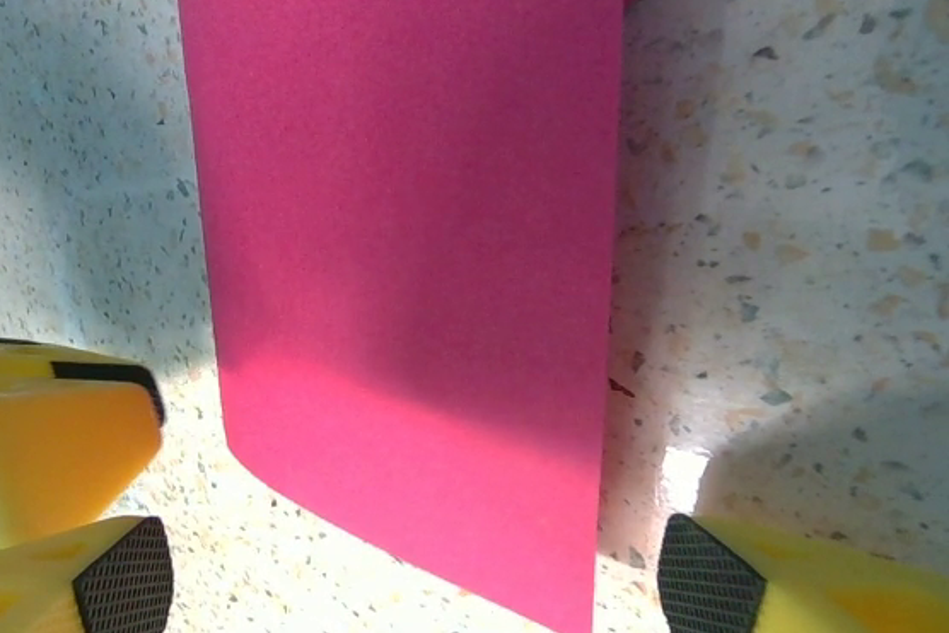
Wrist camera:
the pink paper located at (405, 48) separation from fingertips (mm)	75
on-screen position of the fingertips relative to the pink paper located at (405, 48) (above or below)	below
